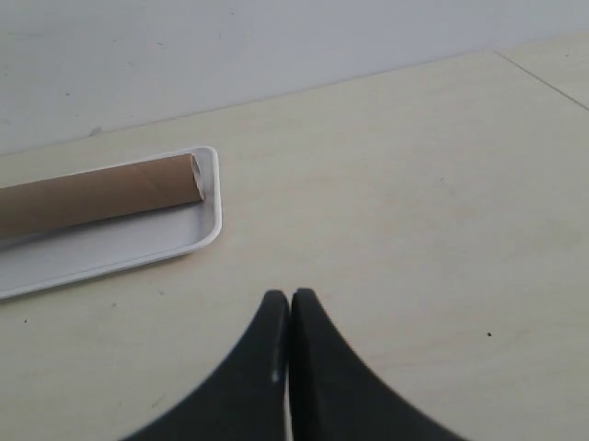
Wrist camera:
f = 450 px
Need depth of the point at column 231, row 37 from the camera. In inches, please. 24.8
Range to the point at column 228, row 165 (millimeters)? 552
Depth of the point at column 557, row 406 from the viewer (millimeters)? 264
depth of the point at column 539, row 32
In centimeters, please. 70.7
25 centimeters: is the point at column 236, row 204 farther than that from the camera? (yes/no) yes
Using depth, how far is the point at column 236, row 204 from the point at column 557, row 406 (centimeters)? 32.5
